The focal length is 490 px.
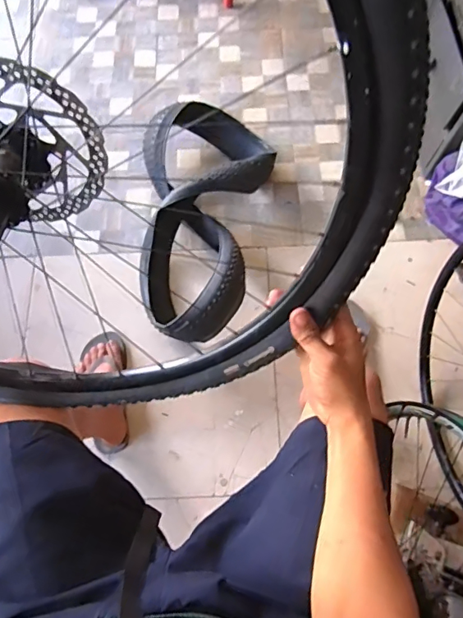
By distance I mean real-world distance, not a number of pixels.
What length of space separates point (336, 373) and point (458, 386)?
747mm

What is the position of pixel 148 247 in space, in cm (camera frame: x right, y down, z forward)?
(-20.7, -15.3, 121.8)

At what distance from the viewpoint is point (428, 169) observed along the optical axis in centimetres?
129.1

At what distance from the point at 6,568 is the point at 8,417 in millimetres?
176

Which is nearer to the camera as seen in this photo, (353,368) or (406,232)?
(353,368)

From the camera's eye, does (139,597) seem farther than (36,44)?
No

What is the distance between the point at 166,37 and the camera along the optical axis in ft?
5.151

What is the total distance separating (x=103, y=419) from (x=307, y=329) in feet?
2.361

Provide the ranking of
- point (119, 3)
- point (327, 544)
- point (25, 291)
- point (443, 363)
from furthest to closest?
point (119, 3)
point (25, 291)
point (443, 363)
point (327, 544)

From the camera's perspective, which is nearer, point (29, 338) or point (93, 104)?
point (29, 338)

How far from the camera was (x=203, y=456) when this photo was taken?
1075 mm

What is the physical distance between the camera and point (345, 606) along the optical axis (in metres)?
0.407

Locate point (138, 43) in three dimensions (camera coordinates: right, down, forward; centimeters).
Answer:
(-29.9, -85.2, 155.9)

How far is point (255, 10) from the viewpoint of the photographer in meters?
1.614

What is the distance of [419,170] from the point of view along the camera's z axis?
52.76 inches

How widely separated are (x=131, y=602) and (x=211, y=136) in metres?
1.129

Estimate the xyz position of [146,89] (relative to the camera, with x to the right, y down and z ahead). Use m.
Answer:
(-0.263, -0.680, 1.506)

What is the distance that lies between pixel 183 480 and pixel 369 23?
95.0 cm

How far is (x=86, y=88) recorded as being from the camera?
4.819ft

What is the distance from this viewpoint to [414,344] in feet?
3.636

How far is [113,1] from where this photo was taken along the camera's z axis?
5.304ft

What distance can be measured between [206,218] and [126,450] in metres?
0.584

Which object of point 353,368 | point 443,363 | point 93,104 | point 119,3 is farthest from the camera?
point 119,3
